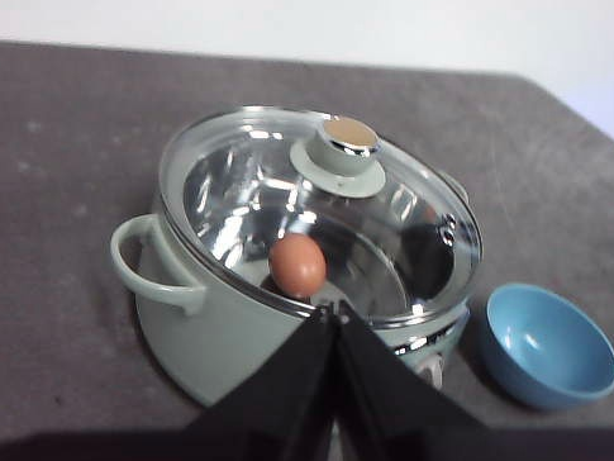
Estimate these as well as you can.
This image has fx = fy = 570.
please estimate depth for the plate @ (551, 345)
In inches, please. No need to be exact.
21 in.
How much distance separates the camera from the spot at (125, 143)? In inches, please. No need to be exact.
25 in.
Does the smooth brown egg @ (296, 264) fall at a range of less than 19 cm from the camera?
No.
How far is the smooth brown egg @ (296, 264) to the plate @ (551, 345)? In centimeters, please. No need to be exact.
26 cm.
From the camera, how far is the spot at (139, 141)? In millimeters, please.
651 mm.
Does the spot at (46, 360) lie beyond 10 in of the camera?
Yes.
